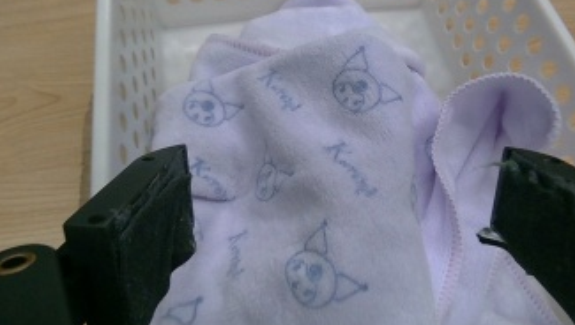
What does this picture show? A soft lavender cloth printed with cartoon faces lies in a white plastic basket, with dark gripper fingers on either side.
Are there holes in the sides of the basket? Yes, there are.
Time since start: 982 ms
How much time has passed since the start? 982 ms have passed since the start.
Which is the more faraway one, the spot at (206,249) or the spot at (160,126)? That would be the spot at (160,126).
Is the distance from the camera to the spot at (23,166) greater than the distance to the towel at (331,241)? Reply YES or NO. YES
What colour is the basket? White
